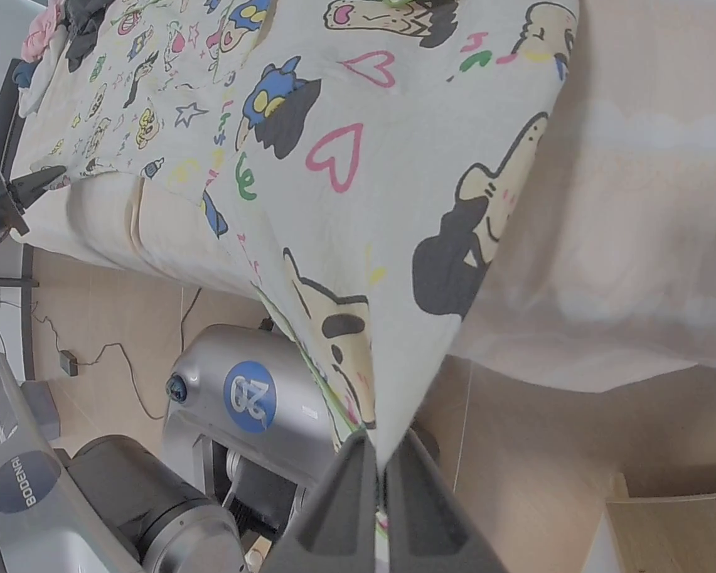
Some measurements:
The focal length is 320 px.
the surface at (109, 224) camera range	28 cm
distance the surface at (272, 161) to the surface at (496, 40)	9 cm
est. distance the surface at (332, 201) to the surface at (109, 224)	31 cm
